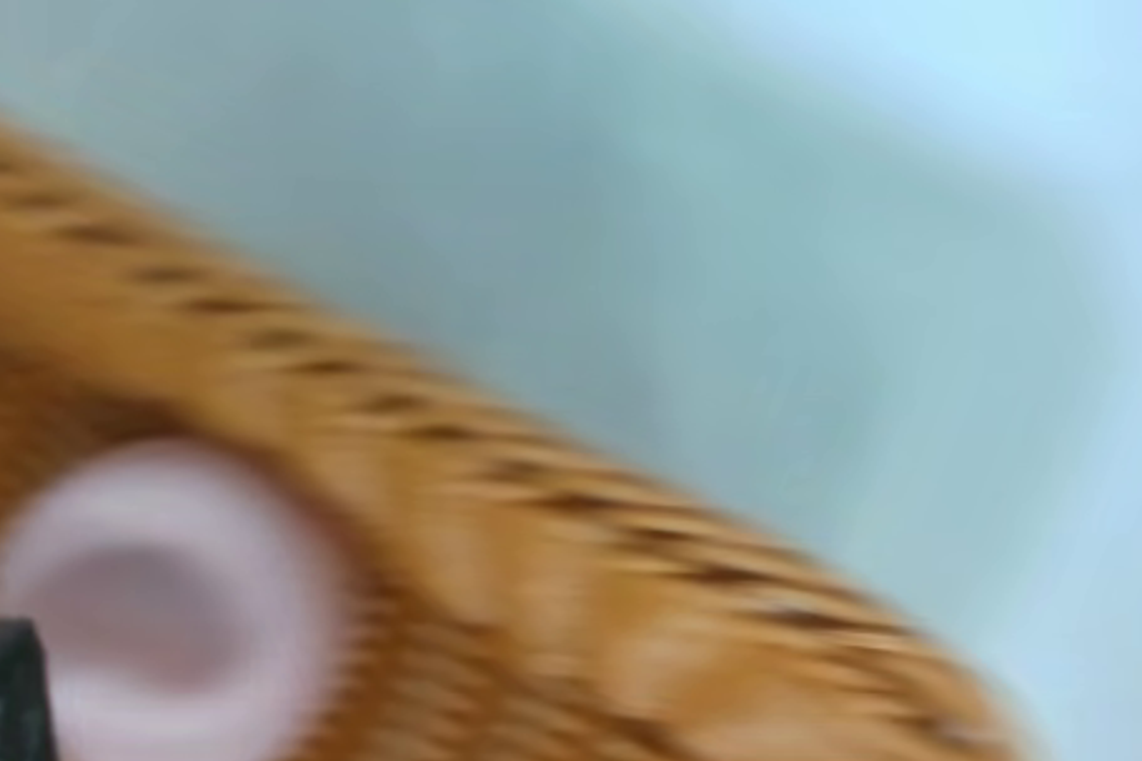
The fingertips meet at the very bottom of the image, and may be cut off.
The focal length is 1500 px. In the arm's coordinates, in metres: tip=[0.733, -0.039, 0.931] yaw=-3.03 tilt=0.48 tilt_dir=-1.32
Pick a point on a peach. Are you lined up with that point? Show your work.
Peach: pixel (166, 614)
Spot straight below the gripper: (648, 597)
Error right in the picture ≈ -0.091 m
Error up in the picture ≈ -0.007 m
Picture right, in the arm's axes = (cos(yaw), sin(yaw)) = (cos(-3.03), sin(-3.03)) = (-0.994, -0.111)
Picture up, in the arm's axes = (-sin(yaw), cos(yaw)) = (0.111, -0.994)
Move = error right × picture right + error up × picture up = -0.091 × (-0.994, -0.111) + (-0.007) × (0.111, -0.994) = (0.090, 0.017) m
New position = tip + move = (0.733, -0.039) + (0.090, 0.017) = (0.823, -0.022) m
Length of the move = √(0.090² + 0.017²) = 0.092 m
Lined up (within 0.02 m)? 0.092 ≥ 0.02, so no
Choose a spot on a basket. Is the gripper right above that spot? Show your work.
Basket: pixel (597, 697)
Spot straight below the gripper: (648, 597)
Error right in the picture ≈ -0.012 m
Error up in the picture ≈ -0.027 m
Picture right, in the arm's axes = (cos(yaw), sin(yaw)) = (cos(-3.03), sin(-3.03)) = (-0.994, -0.111)
Picture up, in the arm's axes = (-sin(yaw), cos(yaw)) = (0.111, -0.994)
Move = error right × picture right + error up × picture up = -0.012 × (-0.994, -0.111) + (-0.027) × (0.111, -0.994) = (0.009, 0.028) m
New position = tip + move = (0.733, -0.039) + (0.009, 0.028) = (0.742, -0.011) m
Length of the move = √(0.009² + 0.028²) = 0.029 m
Lined up (within 0.02 m)? 0.029 ≥ 0.02, so no
